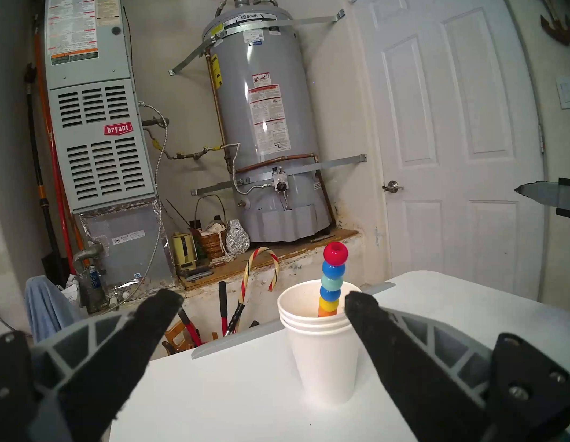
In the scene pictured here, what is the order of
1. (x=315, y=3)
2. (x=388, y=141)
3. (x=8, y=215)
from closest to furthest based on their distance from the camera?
(x=8, y=215) < (x=388, y=141) < (x=315, y=3)

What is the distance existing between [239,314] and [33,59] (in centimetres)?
199.2

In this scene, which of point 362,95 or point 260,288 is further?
point 362,95

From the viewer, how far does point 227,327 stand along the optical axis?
1.020m

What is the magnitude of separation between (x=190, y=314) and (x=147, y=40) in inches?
74.01

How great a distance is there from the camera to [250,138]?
5.017ft

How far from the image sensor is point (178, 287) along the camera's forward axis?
1.234 metres

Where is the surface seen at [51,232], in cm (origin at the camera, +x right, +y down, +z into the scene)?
(-120.8, 4.9, 114.0)

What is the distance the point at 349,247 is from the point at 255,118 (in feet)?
3.178

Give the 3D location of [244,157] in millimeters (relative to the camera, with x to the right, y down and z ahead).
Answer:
(-237, -384, 1564)

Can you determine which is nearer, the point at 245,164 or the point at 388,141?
the point at 388,141

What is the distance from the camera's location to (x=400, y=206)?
1.476 m

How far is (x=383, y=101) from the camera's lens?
140.7 cm

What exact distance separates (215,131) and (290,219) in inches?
37.87

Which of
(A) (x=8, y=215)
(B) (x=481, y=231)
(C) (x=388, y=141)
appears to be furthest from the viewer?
(C) (x=388, y=141)

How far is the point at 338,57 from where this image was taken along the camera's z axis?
153.6 cm

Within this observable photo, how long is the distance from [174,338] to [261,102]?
4.312ft

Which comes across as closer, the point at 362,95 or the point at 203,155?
the point at 362,95

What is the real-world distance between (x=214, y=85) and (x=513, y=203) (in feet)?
5.498

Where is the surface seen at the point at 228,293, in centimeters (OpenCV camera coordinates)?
(-26.9, 35.8, 124.5)

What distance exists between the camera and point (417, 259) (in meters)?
1.450

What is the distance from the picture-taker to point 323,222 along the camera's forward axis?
5.574 feet

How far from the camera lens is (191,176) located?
1.860 m
